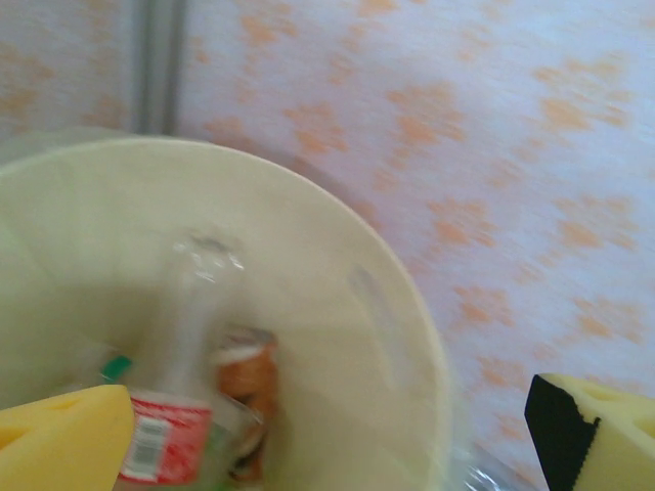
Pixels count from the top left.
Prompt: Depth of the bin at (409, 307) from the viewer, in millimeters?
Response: 246 mm.

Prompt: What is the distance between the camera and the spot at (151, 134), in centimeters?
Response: 38.6 cm.

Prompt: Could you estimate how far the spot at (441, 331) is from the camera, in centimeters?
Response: 41.6 cm.

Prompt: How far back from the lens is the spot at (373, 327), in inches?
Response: 10.6 in.

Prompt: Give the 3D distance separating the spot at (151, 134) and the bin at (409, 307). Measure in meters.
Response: 0.297 m.

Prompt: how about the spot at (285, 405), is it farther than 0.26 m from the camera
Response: Yes.

